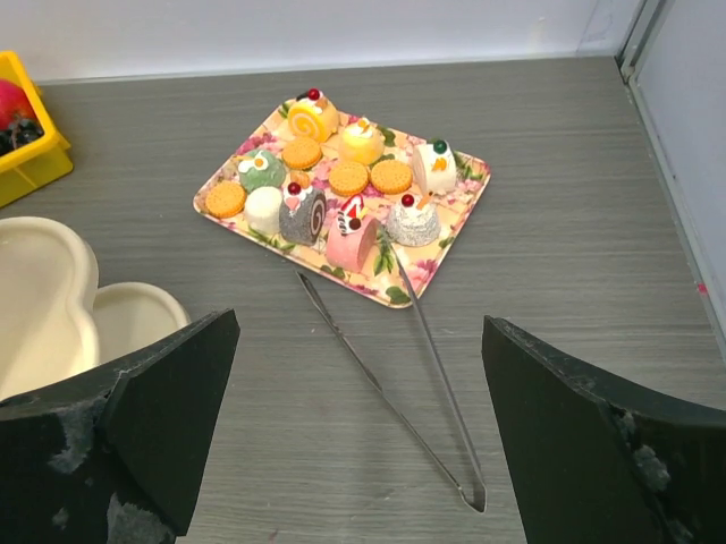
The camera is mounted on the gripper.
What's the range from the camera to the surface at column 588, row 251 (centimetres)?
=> 46 centimetres
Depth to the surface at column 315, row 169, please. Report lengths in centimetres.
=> 54 centimetres
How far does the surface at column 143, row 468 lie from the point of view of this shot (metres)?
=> 0.09 metres
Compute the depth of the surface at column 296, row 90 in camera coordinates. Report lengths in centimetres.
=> 63 centimetres
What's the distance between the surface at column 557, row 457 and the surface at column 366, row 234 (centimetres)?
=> 36 centimetres
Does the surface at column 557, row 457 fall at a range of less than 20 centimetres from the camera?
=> yes
